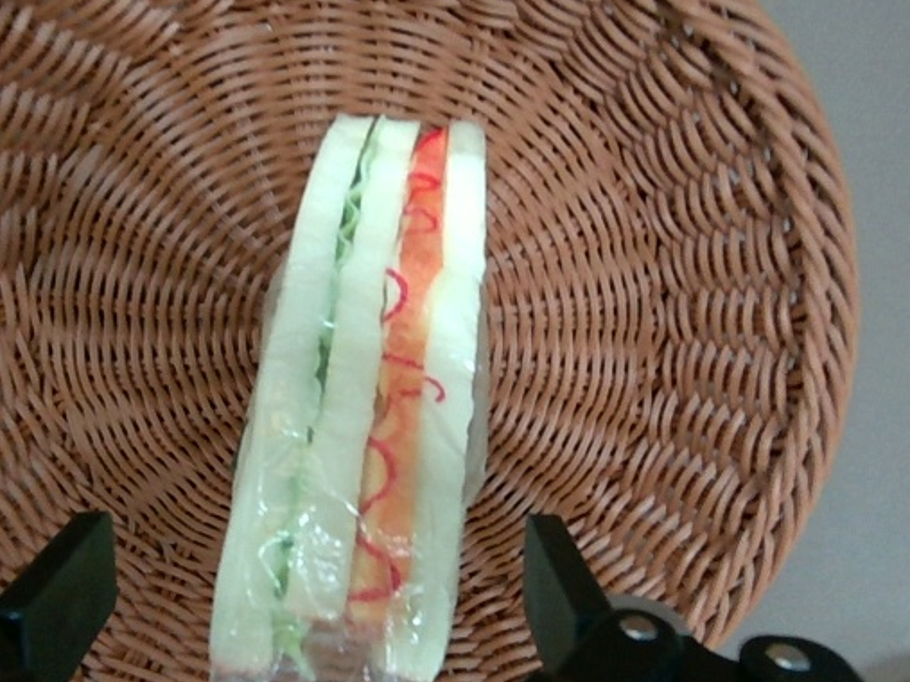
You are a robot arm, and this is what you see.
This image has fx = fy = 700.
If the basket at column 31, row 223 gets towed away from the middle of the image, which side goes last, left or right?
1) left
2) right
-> 2) right
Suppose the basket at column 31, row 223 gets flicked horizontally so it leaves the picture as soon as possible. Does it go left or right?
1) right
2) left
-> 2) left
